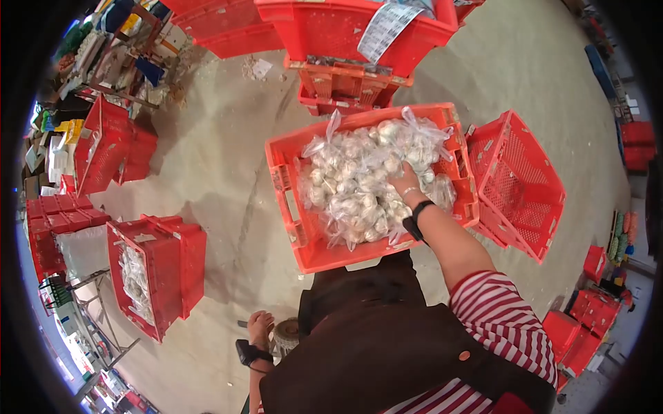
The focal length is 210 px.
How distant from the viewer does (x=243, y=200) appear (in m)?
1.14

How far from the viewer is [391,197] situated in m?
0.66

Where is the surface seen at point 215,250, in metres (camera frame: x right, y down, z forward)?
(-0.781, 0.262, 1.159)

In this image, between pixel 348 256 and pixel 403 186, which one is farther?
pixel 348 256

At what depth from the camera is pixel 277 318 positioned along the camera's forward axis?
1.23m

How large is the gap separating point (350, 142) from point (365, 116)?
9.0 cm

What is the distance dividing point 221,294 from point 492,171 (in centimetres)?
160.9

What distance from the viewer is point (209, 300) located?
1183 mm

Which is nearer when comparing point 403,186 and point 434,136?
point 403,186

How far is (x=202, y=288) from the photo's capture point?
3.806 feet

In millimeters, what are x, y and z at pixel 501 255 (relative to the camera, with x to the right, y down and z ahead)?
(1186, 339, 1186)

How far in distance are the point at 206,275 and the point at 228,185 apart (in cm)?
63.2

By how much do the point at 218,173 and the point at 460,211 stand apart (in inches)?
49.84

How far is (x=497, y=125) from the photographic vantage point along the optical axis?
0.64 m

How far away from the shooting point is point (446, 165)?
661 millimetres

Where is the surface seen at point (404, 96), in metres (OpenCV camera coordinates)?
(0.405, -0.700, 1.138)

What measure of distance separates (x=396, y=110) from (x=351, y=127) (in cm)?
15.2

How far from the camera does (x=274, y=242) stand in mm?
1192

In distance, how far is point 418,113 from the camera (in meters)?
0.64

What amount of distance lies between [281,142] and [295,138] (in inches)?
1.77
